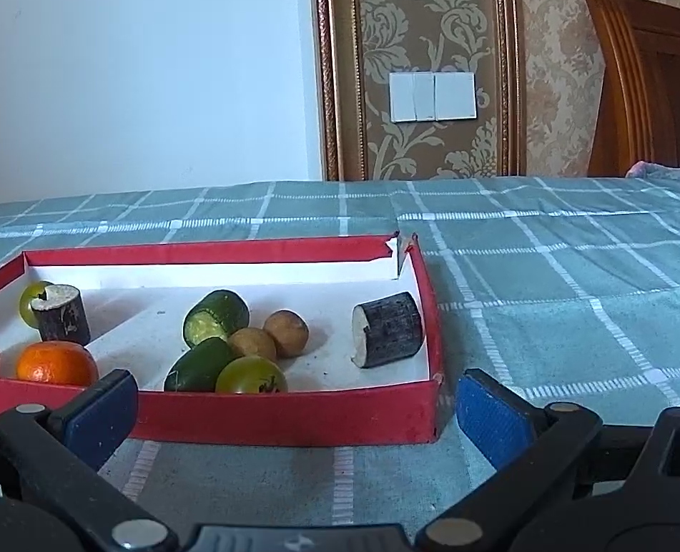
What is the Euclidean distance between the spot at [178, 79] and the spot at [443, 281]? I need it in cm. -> 68.6
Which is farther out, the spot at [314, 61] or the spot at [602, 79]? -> spot at [602, 79]
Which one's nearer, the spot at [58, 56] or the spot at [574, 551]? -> spot at [574, 551]
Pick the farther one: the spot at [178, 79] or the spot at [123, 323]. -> spot at [178, 79]
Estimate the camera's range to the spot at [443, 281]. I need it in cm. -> 39.5
